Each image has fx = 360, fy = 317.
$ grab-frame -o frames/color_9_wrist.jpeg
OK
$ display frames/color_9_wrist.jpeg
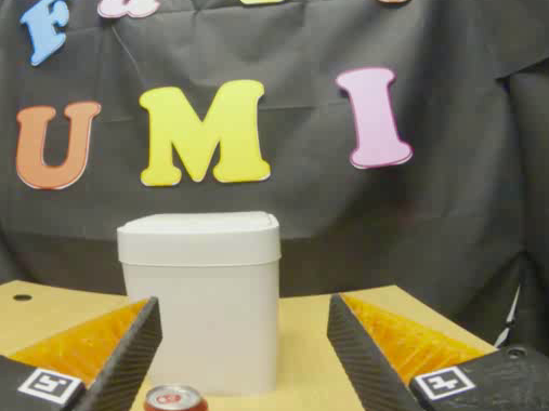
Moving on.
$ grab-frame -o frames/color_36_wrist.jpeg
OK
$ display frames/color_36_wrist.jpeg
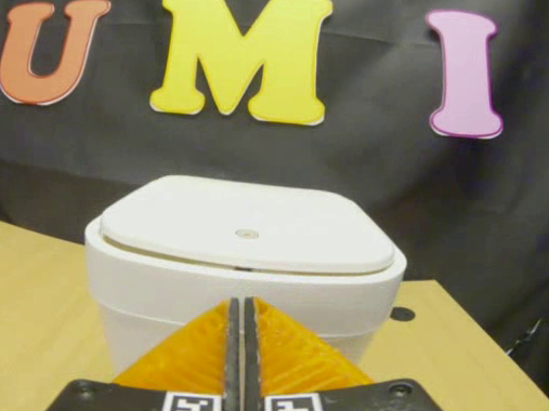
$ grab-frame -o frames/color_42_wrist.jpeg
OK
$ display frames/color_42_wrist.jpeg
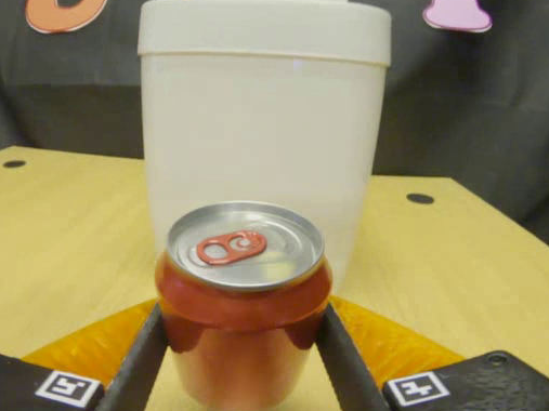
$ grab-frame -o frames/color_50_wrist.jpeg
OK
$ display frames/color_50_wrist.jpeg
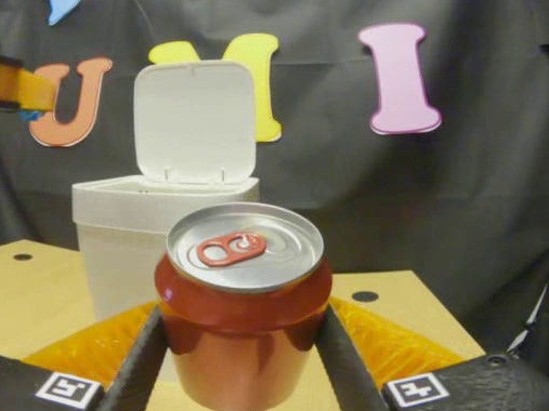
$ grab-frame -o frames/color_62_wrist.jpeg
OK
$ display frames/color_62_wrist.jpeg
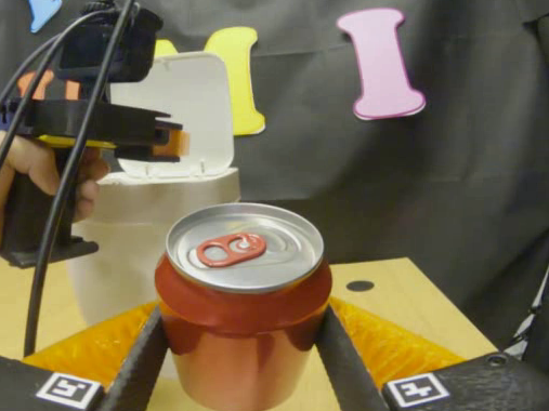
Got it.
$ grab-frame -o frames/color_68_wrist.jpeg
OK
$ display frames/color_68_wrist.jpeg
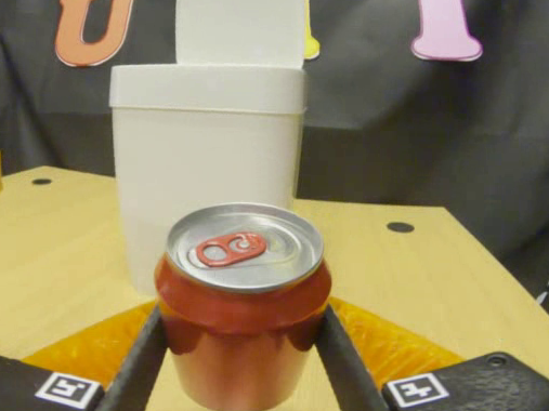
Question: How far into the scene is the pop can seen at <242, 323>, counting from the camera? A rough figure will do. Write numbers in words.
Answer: Ten centimetres.

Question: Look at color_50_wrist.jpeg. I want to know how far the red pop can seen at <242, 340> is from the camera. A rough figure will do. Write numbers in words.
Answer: Ten centimetres.

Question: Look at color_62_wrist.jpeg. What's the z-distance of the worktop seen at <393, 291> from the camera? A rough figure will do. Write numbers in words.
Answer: Sixty-four centimetres.

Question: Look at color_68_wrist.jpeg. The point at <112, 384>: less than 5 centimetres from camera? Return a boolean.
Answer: False

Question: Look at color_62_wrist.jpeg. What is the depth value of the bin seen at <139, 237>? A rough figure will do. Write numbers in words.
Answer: Thirty-three centimetres.

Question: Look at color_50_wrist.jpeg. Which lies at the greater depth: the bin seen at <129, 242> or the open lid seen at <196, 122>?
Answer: The open lid.

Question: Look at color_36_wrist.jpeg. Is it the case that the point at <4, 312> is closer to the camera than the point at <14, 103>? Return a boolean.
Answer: True

